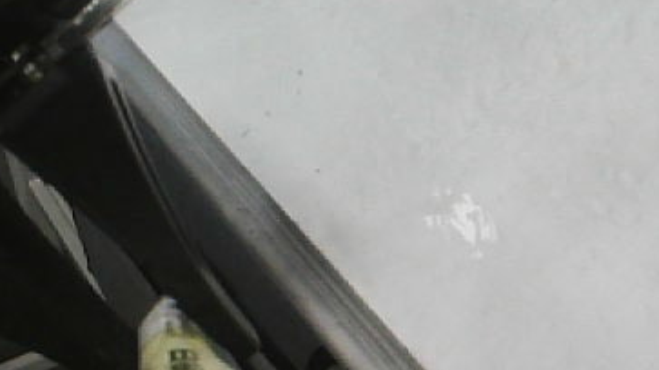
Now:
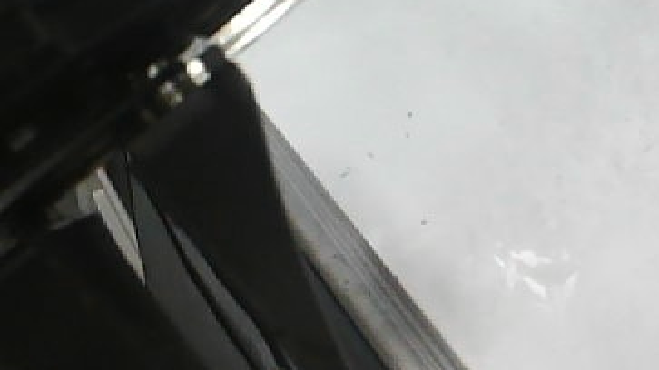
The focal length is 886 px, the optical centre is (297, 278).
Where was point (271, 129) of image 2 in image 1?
[172, 97]
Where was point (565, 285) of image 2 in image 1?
[442, 215]
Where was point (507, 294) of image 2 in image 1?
[394, 229]
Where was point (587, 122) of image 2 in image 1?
[454, 66]
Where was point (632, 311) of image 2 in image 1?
[499, 233]
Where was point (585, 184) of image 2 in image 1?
[455, 122]
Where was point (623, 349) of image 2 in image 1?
[493, 267]
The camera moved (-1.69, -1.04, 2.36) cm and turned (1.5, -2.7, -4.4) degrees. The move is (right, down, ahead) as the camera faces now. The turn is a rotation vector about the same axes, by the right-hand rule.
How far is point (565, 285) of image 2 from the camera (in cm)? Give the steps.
In image 1: (442, 215)
Lens distortion: small
Corrected for the turn = (442, 215) rotated by (-1.5, 2.7, 4.4) degrees = (489, 251)
Disparity in x = 489 - 565 = -76 px
Pixels from centre = 489 - 297 = 192 px
Depth = (focal length · move right - pixels from centre · move ahead) / disparity = (886 · (-1.69) - 192 · 2.36) / (-76) = (-1497.34 - 453.12) / (-76) = -1950.46 / (-76) = 25.7 cm
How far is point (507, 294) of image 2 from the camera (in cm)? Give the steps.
In image 1: (394, 229)
Lens distortion: small
Corrected for the turn = (394, 229) rotated by (-1.5, 2.7, 4.4) degrees = (439, 261)
Disparity in x = 439 - 507 = -68 px
Pixels from centre = 439 - 297 = 142 px
Depth = (focal length · move right - pixels from centre · move ahead) / disparity = (886 · (-1.69) - 142 · 2.36) / (-68) = (-1497.34 - 335.12) / (-68) = -1832.46 / (-68) = 26.9 cm
